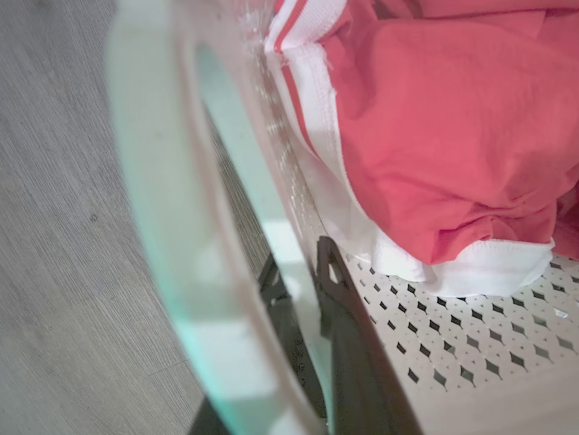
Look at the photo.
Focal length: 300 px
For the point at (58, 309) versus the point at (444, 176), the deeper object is the point at (58, 309).
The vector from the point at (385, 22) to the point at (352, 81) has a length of 0.030 m.
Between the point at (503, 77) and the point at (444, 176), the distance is 0.051 m.
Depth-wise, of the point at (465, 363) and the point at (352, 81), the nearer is the point at (352, 81).
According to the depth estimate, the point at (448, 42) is 0.121 m from the camera.
